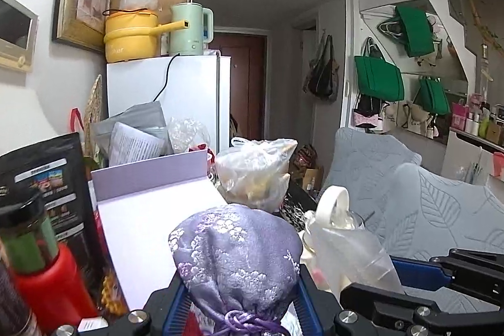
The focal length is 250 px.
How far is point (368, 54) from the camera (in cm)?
155.9
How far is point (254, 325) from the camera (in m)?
0.085
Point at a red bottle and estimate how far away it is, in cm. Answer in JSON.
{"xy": [44, 274], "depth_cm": 20.7}
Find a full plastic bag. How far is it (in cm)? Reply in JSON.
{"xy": [257, 175], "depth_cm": 50.4}
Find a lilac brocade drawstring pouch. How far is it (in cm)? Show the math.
Position in the image: (236, 258)
Edges: (191, 299), (299, 267)
Span in pixels = √((299 - 191)² + (299 - 267)²) = 113 px
Actual span ≈ 4.6 cm
Depth = focal length · actual span / span in pixels = 250 · 4.6 / 113 = 10.2 cm
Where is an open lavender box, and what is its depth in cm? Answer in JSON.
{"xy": [158, 221], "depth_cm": 39.5}
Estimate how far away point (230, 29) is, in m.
3.107
